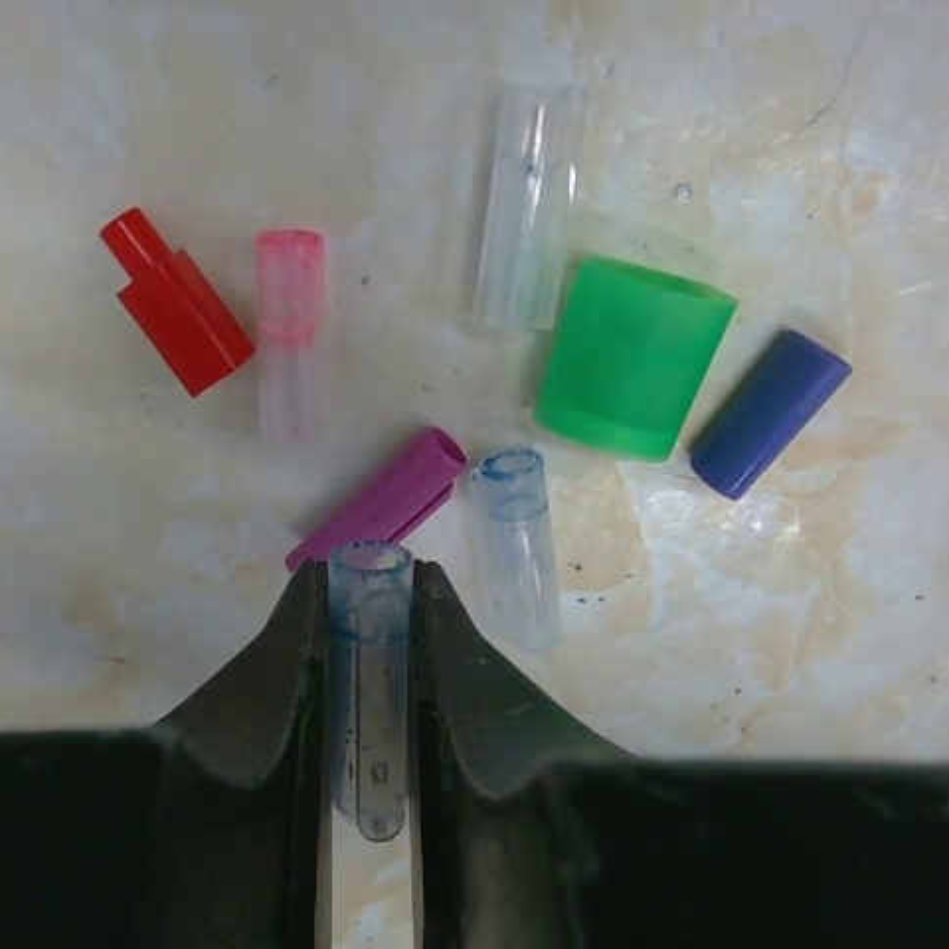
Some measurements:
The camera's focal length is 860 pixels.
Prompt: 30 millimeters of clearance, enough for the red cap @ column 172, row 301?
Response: yes

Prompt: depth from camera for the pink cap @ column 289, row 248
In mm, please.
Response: 152

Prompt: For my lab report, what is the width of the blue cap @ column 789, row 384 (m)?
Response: 0.013

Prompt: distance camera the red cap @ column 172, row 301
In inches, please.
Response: 6.0

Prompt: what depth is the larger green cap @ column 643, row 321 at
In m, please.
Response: 0.141

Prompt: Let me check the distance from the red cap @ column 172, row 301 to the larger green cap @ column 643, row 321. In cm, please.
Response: 8.1

